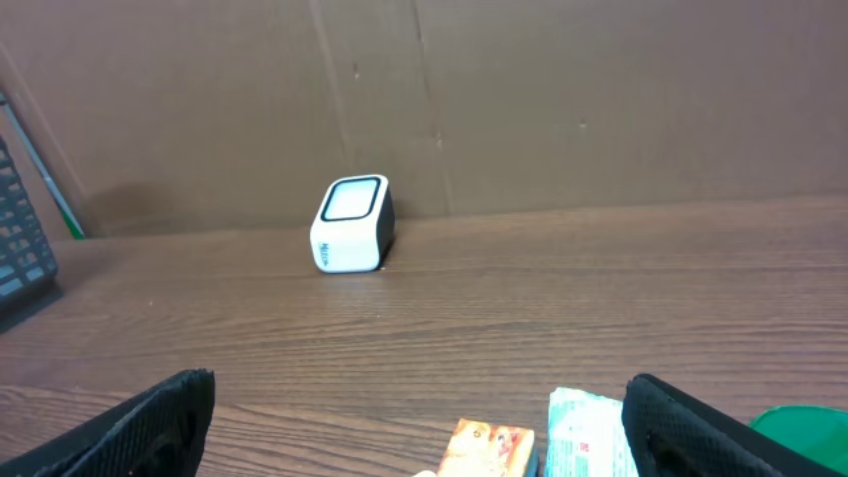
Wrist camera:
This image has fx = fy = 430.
Prompt: Lateral shift needed to align the end effector with the red packet?
Response: 4.2 centimetres right

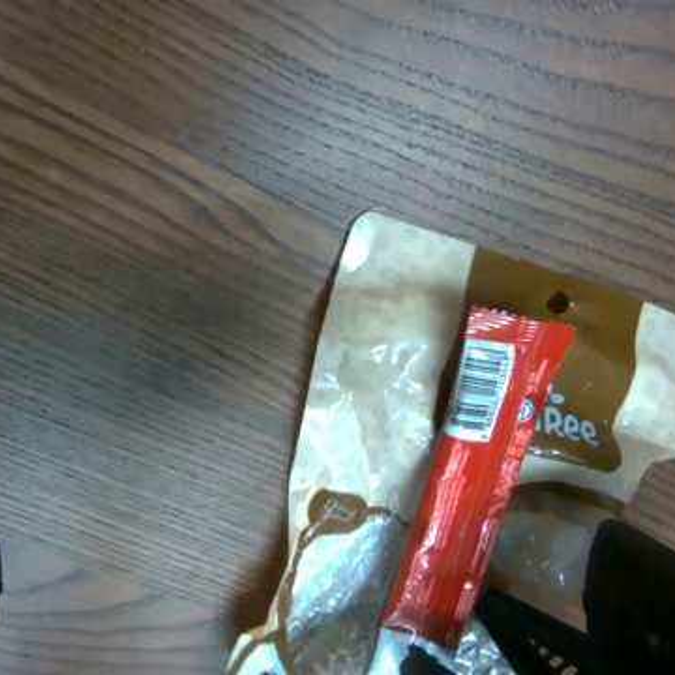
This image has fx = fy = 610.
Prompt: Lateral shift needed to align the end effector with the snack pouch at (623,411)?
Response: 12.5 centimetres right

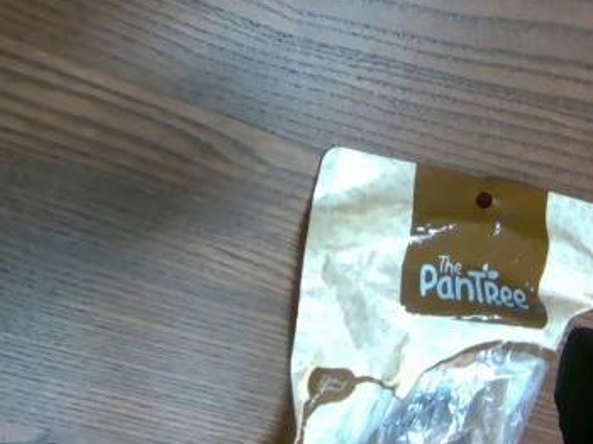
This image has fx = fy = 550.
Prompt: Lateral shift needed to align the end effector with the snack pouch?
Response: 9.2 centimetres right

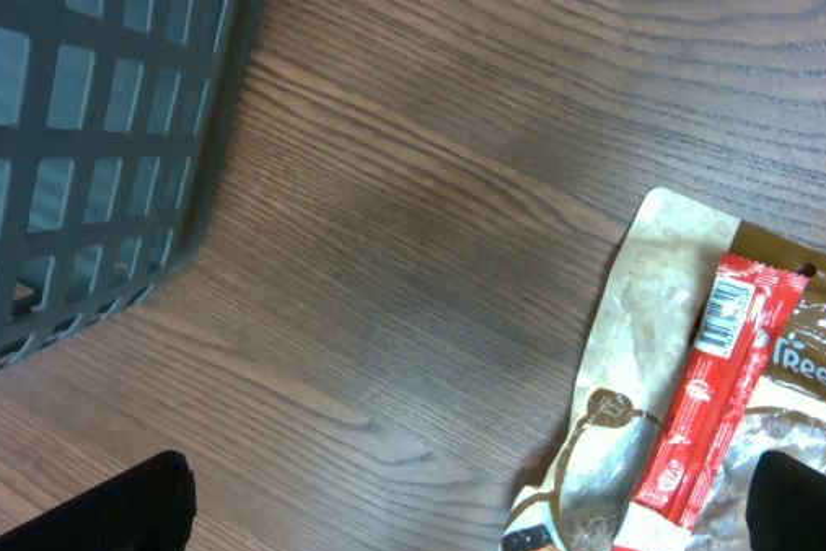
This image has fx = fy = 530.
Prompt: Lateral shift needed to align the end effector with the barcode?
Response: 11.4 centimetres right

